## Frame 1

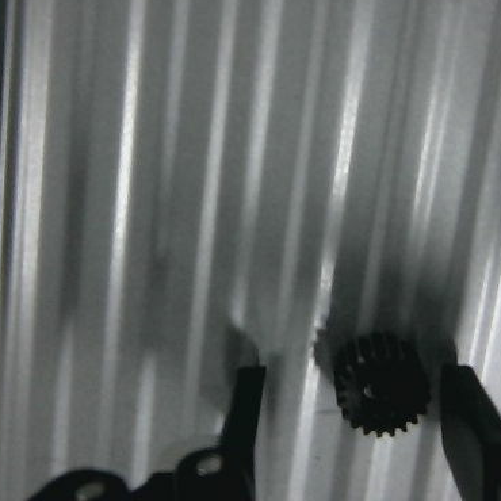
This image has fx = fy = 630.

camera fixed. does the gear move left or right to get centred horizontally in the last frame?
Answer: Left
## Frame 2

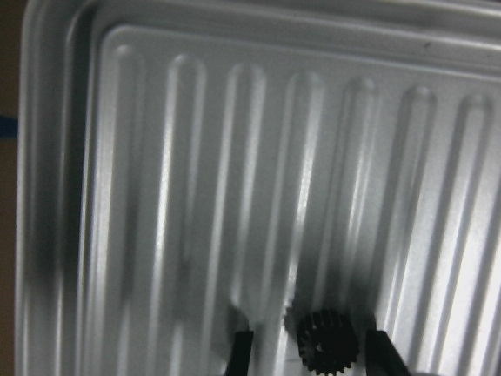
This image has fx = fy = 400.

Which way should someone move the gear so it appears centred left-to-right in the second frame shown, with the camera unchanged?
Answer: Left
